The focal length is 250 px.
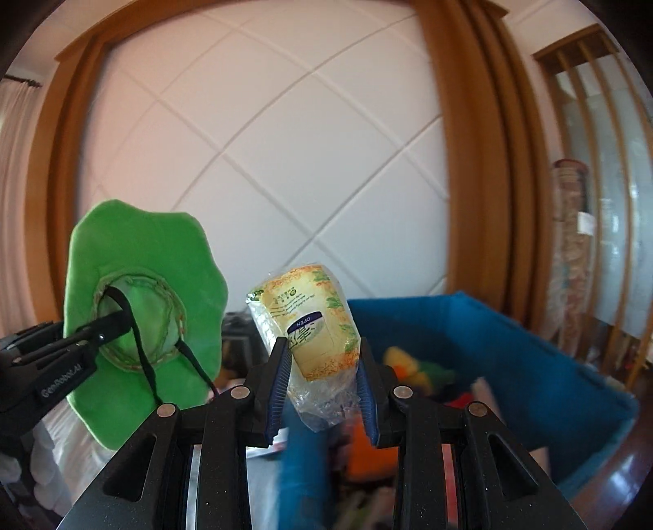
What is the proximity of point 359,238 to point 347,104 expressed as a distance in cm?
45.6

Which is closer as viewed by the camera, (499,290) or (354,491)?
(354,491)

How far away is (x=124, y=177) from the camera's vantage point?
67.2cm

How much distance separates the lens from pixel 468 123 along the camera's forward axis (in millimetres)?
595

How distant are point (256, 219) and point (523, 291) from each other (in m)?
0.947

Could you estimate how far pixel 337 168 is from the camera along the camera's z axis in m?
0.725

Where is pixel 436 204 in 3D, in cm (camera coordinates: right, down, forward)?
(38.6, -25.2, 76.1)

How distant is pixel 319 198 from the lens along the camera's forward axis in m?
0.742

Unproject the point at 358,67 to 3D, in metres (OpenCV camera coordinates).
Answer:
(0.129, -0.736, 0.641)

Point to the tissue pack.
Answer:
[308, 326]

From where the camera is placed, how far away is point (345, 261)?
788 mm

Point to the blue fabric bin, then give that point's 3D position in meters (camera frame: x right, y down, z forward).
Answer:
(510,350), at (0.352, 0.134, 0.358)

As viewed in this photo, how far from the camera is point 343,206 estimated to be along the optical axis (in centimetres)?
75.1

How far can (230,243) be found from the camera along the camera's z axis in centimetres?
75.7

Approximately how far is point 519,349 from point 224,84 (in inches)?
43.28

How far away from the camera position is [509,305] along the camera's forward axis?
0.706 meters

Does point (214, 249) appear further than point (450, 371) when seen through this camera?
Yes

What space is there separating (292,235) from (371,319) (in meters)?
0.353
